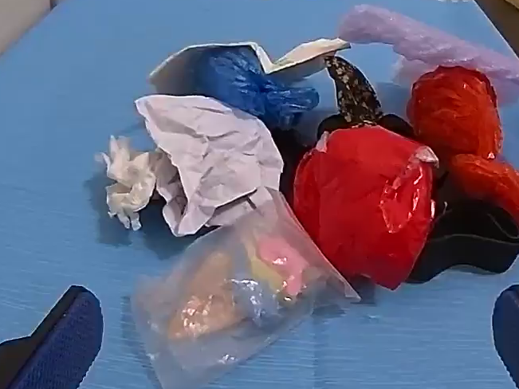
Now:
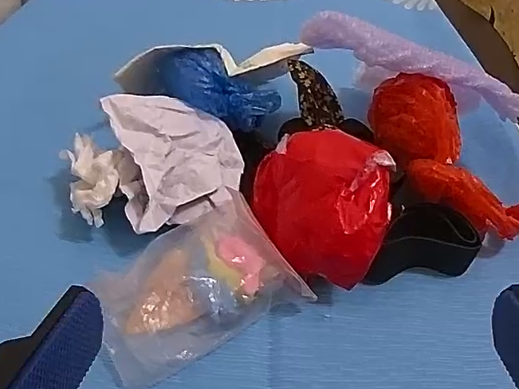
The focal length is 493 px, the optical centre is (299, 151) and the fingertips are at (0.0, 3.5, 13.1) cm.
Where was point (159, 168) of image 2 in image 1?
[197, 169]
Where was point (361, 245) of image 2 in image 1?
[405, 243]
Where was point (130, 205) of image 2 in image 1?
[168, 207]
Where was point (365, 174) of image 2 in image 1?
[408, 171]
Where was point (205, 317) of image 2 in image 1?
[247, 321]
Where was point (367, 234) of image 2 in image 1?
[412, 233]
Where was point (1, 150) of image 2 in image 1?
[35, 155]
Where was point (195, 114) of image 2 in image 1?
[233, 113]
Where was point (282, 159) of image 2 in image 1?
[323, 157]
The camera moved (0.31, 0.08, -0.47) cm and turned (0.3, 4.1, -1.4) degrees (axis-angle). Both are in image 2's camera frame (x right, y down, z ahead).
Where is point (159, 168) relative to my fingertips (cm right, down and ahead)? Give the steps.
In image 1: (197, 169)
Lens distortion: small
Without the rotation = (197, 169) rotated by (-0.3, -4.1, 1.4) degrees = (159, 169)
Parallax in y = 169 − 168 = 1 px, too small to triangulate
Depth ≈ 24.2 cm
Right of the camera ≈ -7.1 cm
Down from the camera ≈ 0.8 cm
From the fingertips = (right, down, depth) − fingertips = (-7.1, 0.8, 24.2) − (0.0, 3.5, 13.1) = (-7.1, -2.7, 11.1) cm
Would closing now pinch that exact spot? no
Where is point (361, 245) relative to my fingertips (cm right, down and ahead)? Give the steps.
In image 1: (405, 243)
Lens distortion: small
Without the rotation = (405, 243) rotated by (-0.3, -4.1, 1.4) degrees = (366, 247)
Parallax in x = 366 − 361 = 5 px, too small to triangulate
Depth ≈ 21.6 cm
Right of the camera = (x − centre x) × depth / focal length = (361 − 299) × 21.6 / 493 = 2.7 cm
Down from the camera = (y − centre y) × depth / focal length = (245 − 151) × 21.6 / 493 = 4.1 cm
From the fingertips = (right, down, depth) − fingertips = (2.7, 4.1, 21.6) − (0.0, 3.5, 13.1) = (2.7, 0.6, 8.5) cm
Would closing now pinch that exact spot? no
